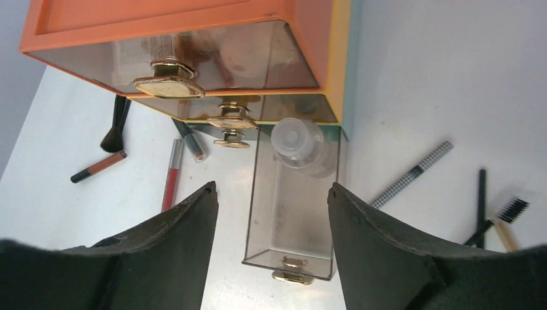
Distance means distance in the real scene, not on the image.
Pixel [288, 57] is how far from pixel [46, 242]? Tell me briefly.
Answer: They're about 52.0 centimeters apart.
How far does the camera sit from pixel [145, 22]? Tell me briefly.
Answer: Estimated at 12.3 centimeters.
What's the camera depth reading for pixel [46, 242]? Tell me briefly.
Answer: I'd say 44.0 centimeters.
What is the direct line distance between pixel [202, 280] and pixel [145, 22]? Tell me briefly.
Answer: Estimated: 11.6 centimeters.
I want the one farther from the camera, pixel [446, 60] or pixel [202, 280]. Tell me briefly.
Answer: Pixel [446, 60] is farther.
